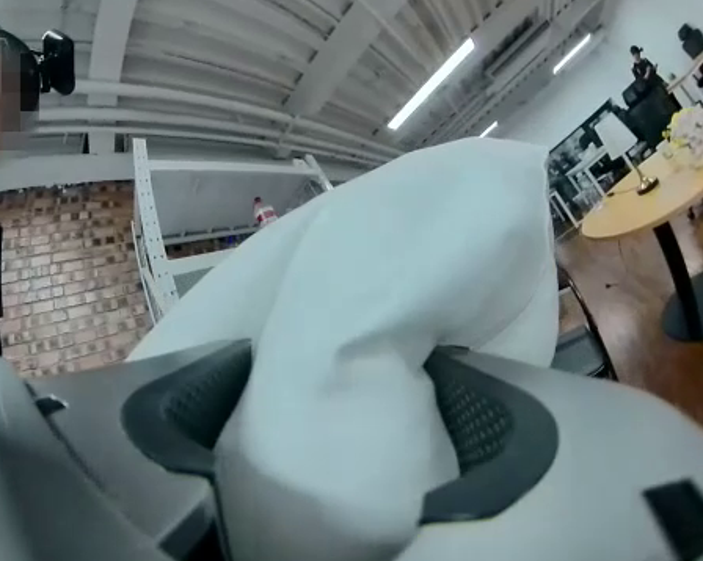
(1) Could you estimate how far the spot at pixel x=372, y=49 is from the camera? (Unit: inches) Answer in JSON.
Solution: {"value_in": 65.7}
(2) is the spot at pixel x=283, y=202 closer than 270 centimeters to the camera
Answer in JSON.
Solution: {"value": true}
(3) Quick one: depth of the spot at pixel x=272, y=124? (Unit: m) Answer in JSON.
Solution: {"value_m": 1.901}
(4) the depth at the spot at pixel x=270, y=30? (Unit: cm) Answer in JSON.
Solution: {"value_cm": 107.7}
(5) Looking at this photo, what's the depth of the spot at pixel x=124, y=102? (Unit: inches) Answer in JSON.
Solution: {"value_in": 36.6}
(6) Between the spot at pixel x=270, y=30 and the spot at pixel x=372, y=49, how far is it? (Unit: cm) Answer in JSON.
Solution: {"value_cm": 112.7}
